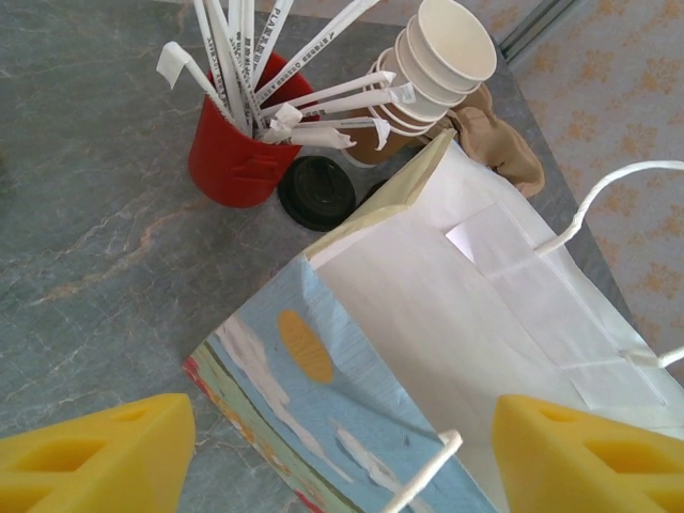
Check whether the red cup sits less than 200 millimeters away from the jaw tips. nope
